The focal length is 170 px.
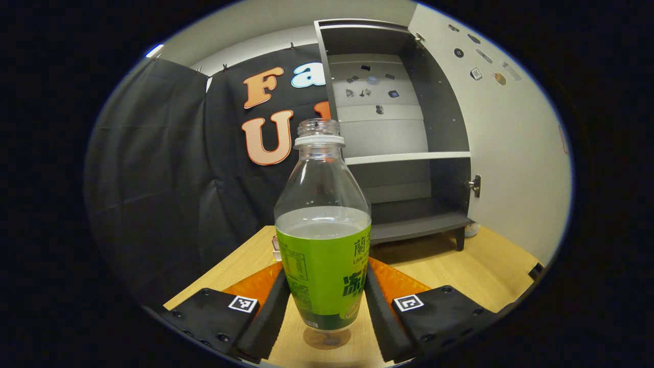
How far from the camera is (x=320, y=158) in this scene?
0.336ft

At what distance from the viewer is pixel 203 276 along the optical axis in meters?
0.326

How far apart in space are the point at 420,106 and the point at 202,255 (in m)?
1.321

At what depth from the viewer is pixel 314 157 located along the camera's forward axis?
103 millimetres

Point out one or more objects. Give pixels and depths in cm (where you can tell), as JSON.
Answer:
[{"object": "wooden table", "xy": [460, 266]}, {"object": "clear bottle", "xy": [323, 225]}, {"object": "white shelf", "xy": [405, 158], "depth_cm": 30.2}, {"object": "grey cabinet", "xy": [403, 225], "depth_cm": 36.5}]

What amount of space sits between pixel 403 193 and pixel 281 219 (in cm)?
57.2

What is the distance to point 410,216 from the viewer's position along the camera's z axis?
16.02 inches

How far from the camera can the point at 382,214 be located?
0.465 metres

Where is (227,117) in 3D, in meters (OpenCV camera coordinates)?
(-0.626, -0.489, 0.817)

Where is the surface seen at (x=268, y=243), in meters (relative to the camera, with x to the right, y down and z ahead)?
(-0.234, 0.270, 0.602)

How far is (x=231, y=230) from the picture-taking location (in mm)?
878

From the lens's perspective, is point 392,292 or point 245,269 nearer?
point 392,292

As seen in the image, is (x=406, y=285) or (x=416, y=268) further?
(x=416, y=268)

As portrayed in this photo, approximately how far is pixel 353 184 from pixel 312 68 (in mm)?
997

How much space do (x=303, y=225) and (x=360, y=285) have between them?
7.3 cm

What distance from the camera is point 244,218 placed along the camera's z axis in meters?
0.911

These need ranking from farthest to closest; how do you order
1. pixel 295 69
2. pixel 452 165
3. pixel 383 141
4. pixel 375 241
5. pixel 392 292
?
pixel 295 69 → pixel 383 141 → pixel 452 165 → pixel 375 241 → pixel 392 292

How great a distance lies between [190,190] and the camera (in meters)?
0.646
